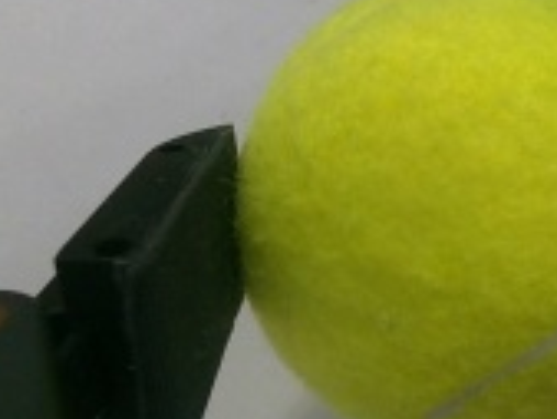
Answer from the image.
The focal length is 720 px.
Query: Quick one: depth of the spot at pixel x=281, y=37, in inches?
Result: 9.2 in
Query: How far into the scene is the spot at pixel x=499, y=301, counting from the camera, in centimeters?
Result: 8.5 cm
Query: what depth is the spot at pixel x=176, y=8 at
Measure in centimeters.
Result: 24.0 cm
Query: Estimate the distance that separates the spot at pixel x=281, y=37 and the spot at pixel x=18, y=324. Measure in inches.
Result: 6.8 in
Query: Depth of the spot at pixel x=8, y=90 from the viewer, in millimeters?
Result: 218 mm
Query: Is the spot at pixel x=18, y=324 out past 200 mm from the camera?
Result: no
